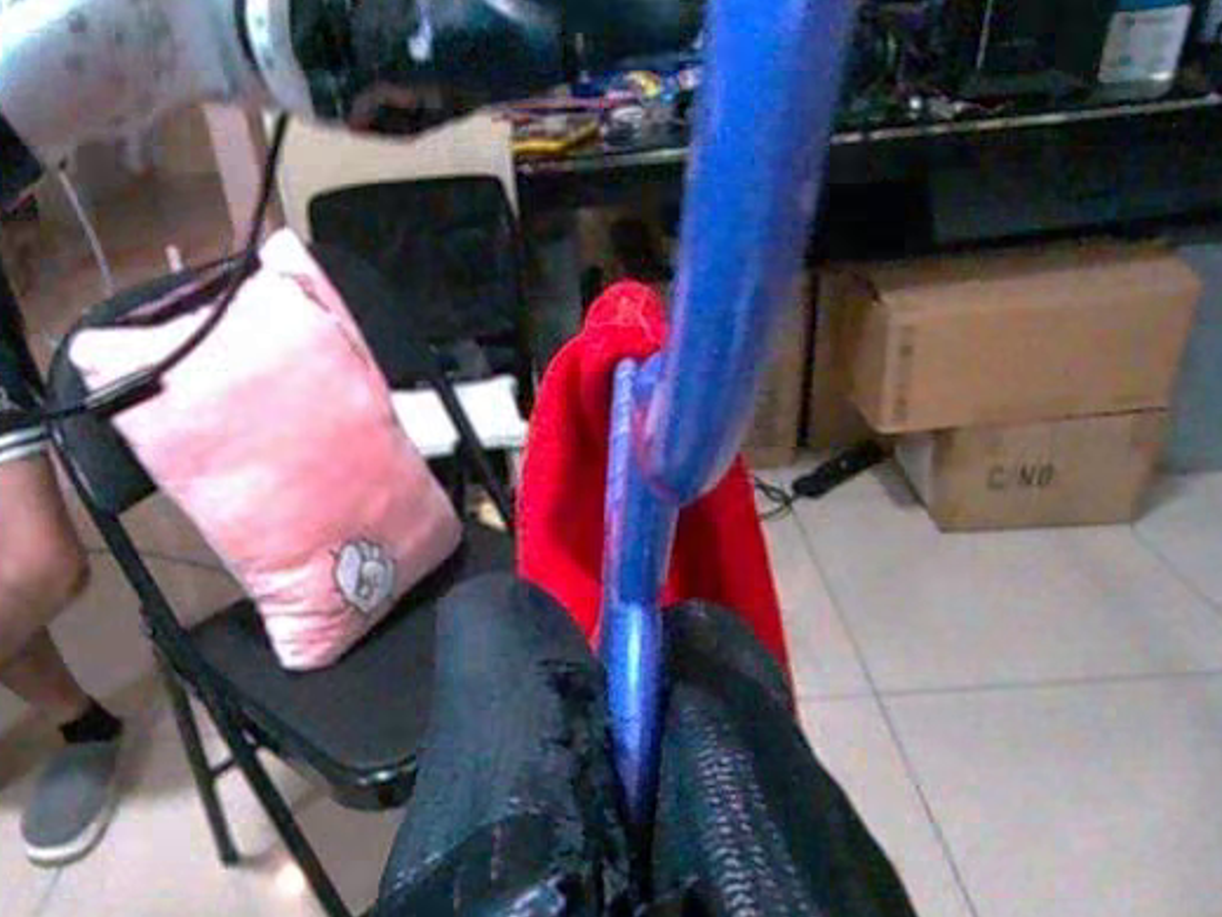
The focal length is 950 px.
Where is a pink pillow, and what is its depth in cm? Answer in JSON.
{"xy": [271, 436], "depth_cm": 87.7}
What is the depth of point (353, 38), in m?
0.25
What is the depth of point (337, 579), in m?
0.91
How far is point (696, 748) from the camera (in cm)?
6.9
